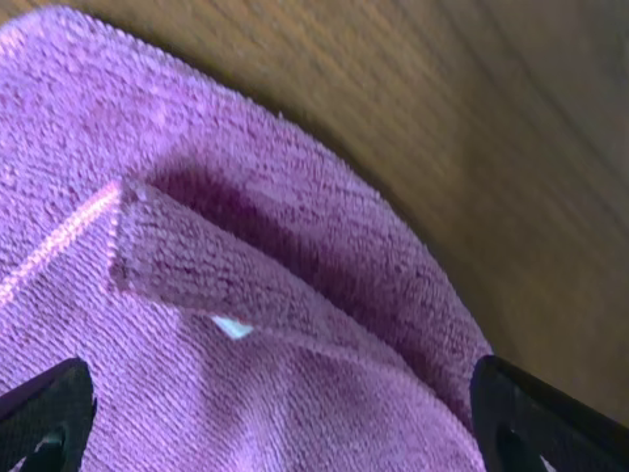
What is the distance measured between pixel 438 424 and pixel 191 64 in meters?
0.141

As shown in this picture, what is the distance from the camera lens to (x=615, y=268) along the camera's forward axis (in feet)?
0.575

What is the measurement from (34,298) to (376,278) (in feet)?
0.349

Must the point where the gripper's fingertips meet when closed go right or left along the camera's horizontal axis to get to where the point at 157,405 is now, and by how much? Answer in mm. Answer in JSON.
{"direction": "left", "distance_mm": 42}

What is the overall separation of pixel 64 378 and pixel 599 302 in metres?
0.186

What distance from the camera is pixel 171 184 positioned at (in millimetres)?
128

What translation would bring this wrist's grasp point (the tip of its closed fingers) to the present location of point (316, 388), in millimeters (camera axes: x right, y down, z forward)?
(9, 17, 49)

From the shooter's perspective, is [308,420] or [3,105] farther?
[308,420]

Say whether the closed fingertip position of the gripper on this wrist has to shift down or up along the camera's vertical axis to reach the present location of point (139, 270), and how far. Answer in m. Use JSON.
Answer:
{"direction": "up", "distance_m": 0.026}

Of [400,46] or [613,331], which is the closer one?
[400,46]

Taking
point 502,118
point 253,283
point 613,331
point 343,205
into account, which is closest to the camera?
point 253,283

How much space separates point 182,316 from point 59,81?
7.9 cm

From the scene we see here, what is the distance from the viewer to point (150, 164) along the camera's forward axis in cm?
12.7

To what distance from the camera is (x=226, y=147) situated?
0.408 ft

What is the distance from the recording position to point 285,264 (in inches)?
5.44

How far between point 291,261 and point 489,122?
8.6 centimetres

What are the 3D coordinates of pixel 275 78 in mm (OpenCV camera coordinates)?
(-13, -51, 136)

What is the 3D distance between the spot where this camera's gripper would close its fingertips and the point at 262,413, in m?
0.054

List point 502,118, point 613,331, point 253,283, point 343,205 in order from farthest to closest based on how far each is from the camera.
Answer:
point 613,331 > point 502,118 > point 343,205 > point 253,283

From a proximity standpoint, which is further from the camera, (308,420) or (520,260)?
(520,260)

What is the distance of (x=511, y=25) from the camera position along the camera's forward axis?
0.154m

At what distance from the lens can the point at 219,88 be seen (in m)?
0.121

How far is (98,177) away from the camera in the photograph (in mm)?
125

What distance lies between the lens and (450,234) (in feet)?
0.515

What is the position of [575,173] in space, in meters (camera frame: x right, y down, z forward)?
(0.097, -0.023, 0.167)

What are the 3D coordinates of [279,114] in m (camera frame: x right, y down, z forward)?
(-0.011, -0.039, 0.137)

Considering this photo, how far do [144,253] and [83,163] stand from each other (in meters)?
0.046
